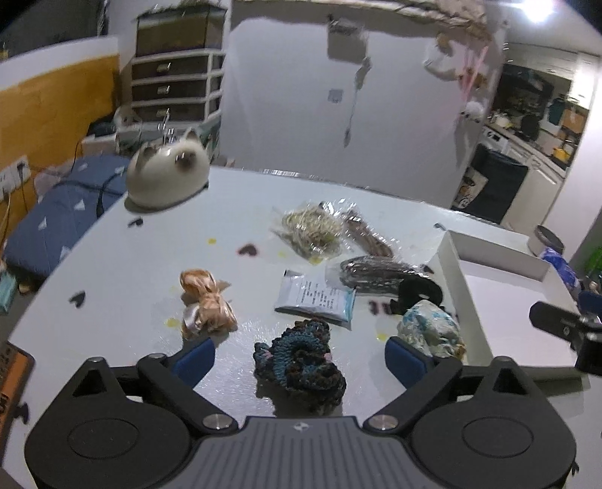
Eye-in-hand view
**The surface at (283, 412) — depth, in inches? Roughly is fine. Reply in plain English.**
Along the camera's viewing axis, the surface at (283, 412) is 10 in out.

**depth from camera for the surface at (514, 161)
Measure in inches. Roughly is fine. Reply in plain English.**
In this image, the depth of the surface at (514, 161) is roughly 42 in.

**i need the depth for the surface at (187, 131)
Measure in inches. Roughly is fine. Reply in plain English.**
The depth of the surface at (187, 131) is 18 in.

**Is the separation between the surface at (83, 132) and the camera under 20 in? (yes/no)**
No.

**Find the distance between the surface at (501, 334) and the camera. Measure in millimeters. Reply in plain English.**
In this image, the depth of the surface at (501, 334) is roughly 354 mm.

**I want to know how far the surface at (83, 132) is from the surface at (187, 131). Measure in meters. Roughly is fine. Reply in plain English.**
The distance of the surface at (83, 132) from the surface at (187, 131) is about 0.82 m.

